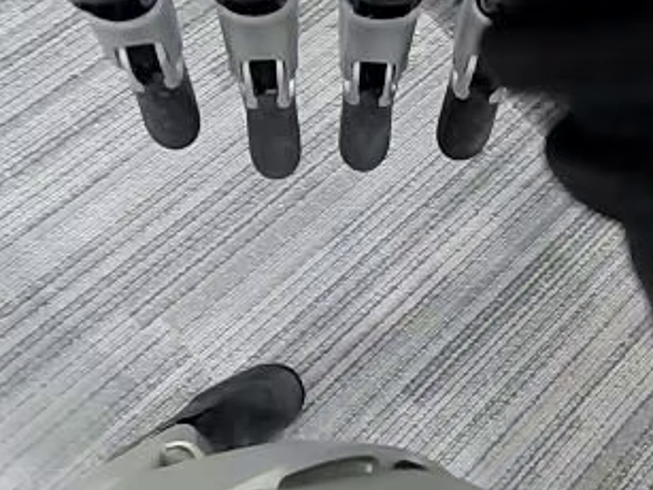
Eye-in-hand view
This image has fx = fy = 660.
I need to know which is nearer the camera, the spot at pixel [411, 365] or the spot at pixel [241, 37].

spot at pixel [241, 37]

I need to know which is nearer the camera, the spot at pixel [288, 414] or the spot at pixel [396, 1].

spot at pixel [396, 1]

I want to know how far the spot at pixel [1, 184] is from the camera. In centimeters, please.

56.3

Checking: how far is the spot at pixel [79, 190] from my camera right now, in centimeters?

57.3

What distance separates the spot at pixel [396, 1] from the spot at pixel [294, 380], in centimeters?

46.4

